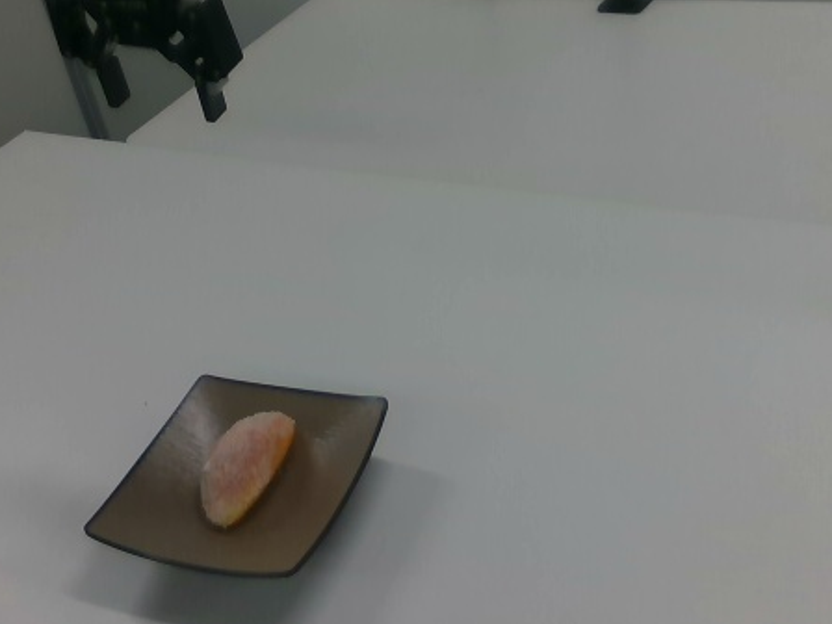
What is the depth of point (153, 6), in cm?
81.3
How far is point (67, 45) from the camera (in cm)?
87.6
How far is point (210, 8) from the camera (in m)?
0.808
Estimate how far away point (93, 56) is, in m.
0.872
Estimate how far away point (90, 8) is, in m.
0.841
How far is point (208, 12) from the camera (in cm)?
80.6
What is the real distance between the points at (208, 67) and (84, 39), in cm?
12.2
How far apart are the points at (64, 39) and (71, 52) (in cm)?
1.2
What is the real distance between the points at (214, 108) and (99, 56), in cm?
9.9
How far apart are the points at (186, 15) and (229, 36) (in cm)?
3.4
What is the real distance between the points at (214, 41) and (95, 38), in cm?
10.3
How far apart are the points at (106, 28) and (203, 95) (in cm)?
8.5
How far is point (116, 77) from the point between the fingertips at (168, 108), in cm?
5.0
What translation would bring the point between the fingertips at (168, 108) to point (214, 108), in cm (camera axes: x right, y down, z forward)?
4.2, 0.4, -3.2
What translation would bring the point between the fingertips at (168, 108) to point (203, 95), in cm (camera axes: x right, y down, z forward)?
3.5, -0.5, -4.2
